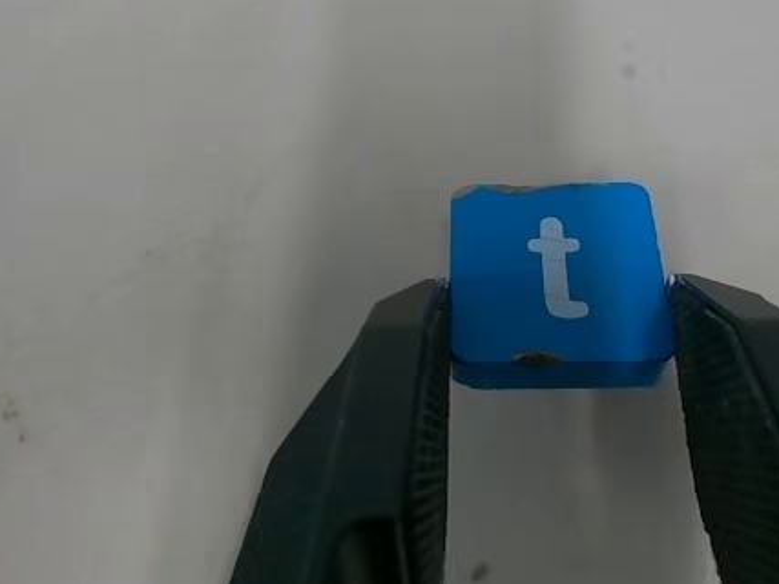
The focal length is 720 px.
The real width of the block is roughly 29 mm.
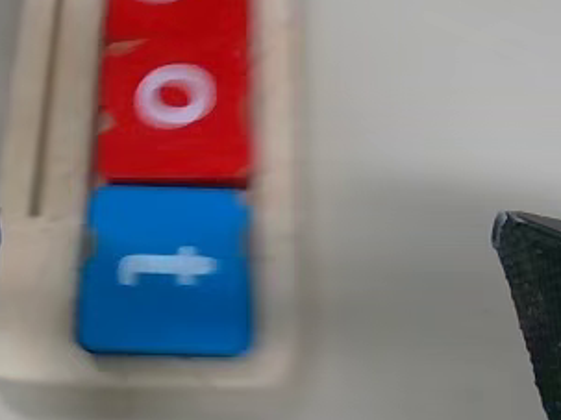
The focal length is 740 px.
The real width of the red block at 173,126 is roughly 34 mm.
